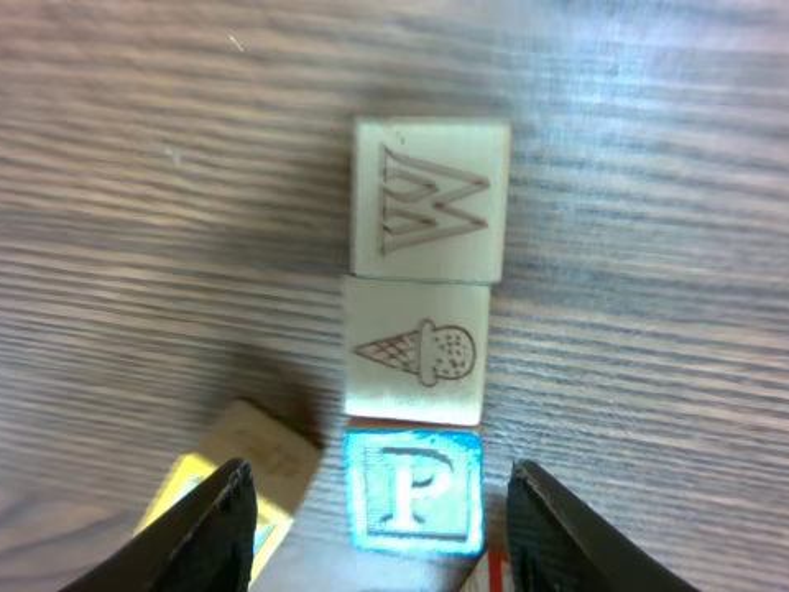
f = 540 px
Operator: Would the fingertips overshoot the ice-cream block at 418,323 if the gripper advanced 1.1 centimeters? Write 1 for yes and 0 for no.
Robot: 0
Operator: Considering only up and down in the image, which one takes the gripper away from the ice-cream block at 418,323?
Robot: down
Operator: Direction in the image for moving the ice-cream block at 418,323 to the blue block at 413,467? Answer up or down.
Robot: down
